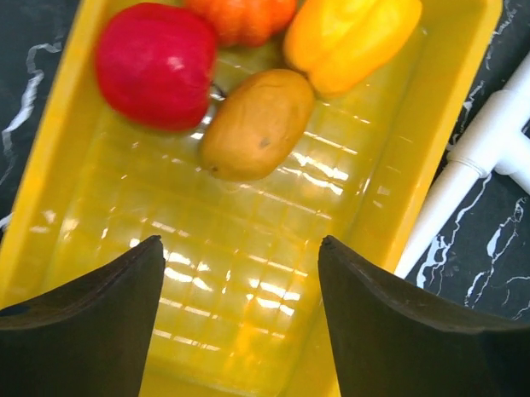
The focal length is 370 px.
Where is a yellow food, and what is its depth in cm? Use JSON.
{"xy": [255, 132], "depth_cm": 23.1}
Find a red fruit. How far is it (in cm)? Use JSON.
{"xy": [157, 43], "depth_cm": 20.5}
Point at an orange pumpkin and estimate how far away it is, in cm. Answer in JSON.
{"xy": [250, 13], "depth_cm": 23.3}
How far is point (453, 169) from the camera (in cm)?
29.6
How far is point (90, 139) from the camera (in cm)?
27.2
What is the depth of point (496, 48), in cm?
31.4
